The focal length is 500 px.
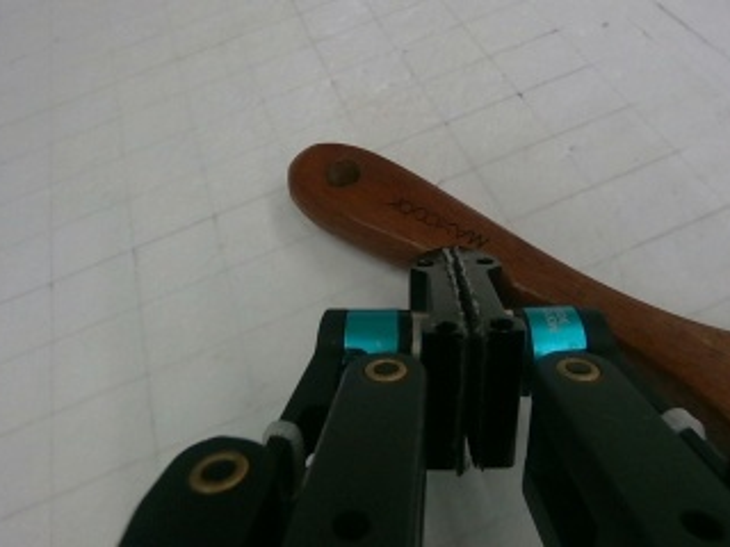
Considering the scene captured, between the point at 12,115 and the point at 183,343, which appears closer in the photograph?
the point at 183,343

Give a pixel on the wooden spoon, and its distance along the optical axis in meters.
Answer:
[621, 308], 0.085 meters

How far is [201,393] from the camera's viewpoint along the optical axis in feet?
0.379

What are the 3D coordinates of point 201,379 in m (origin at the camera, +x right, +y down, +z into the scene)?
(-0.037, 0.025, 0.117)

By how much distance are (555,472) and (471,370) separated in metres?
0.018

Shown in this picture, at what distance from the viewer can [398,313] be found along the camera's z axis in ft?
0.257

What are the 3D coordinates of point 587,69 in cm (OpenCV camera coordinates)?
(6.5, -6.0, 14.0)

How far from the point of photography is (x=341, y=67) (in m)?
0.163

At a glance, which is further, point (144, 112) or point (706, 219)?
point (144, 112)

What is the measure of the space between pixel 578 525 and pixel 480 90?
0.121m

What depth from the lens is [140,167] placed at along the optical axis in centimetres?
15.8

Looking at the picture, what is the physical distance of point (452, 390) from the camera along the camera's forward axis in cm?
7.1

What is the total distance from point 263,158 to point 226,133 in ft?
0.061

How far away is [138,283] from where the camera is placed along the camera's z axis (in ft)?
0.445

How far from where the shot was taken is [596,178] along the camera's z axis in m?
0.121

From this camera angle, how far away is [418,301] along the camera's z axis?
8.9cm

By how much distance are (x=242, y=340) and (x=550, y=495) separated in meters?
0.078

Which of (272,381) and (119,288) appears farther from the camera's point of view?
(119,288)
